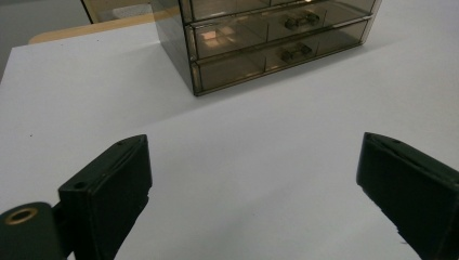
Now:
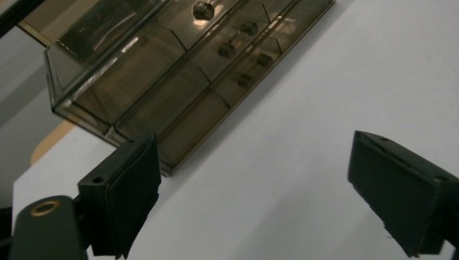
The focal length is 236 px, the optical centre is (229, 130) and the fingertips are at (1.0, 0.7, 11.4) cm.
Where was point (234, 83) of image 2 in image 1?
[277, 55]
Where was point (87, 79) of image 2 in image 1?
out of view
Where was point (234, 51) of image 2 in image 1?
[296, 28]
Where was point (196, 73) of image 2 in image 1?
[264, 26]
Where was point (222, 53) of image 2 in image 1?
[287, 25]
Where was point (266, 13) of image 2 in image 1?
[324, 18]
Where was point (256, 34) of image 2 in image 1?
[314, 27]
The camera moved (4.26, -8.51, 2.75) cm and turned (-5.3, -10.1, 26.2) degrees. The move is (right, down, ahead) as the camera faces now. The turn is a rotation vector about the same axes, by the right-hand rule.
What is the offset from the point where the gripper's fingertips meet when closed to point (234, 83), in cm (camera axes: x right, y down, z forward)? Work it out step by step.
Same point in image 1: (277, 55)
Lens distortion: small
Without the rotation = (277, 55) rotated by (5.3, 10.1, -26.2) degrees = (276, 3)
Disparity in y = 3 - 83 = -80 px
Pixels from centre = 3 - 130 = -127 px
Depth = (focal length · move down - pixels from centre · move ahead) / disparity = (236 · (-8.51) - (-127) · 2.75) / (-80) = (-2008.36 - (-349.25)) / (-80) = -1659.11 / (-80) = 20.7 cm
Right of the camera = (x - centre x) · depth / focal length = (234 - 229) · 20.7 / 236 = 0.4 cm
Down from the camera = (y - centre y) · depth / focal length = (83 - 130) · 20.7 / 236 = -4.1 cm
Offset = (right, down, depth) - fingertips = (0.4, -4.1, 20.7) - (1.0, 0.7, 11.4) = (-0.6, -4.8, 9.3) cm
Between the fingers? no
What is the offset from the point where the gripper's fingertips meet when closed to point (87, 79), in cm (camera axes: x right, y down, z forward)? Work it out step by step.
Same point in image 1: out of view, so can't triangulate
Estimated depth ≈ 13.3 cm
Right of the camera = (x - centre x) · depth / focal length = (87 - 229) · 13.3 / 236 = -8.0 cm
Down from the camera = (y - centre y) · depth / focal length = (79 - 130) · 13.3 / 236 = -2.9 cm
Offset = (right, down, depth) - fingertips = (-8.0, -2.9, 13.3) - (1.0, 0.7, 11.4) = (-9.0, -3.6, 1.9) cm
Between the fingers? no
